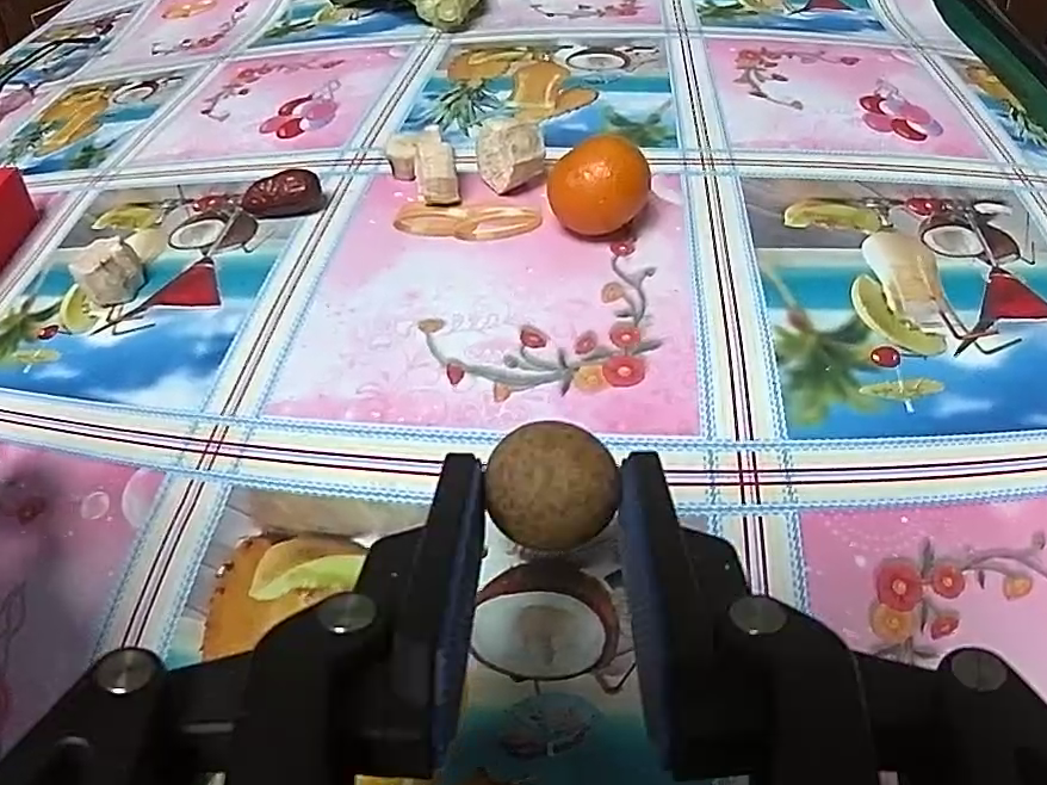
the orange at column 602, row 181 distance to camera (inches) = 9
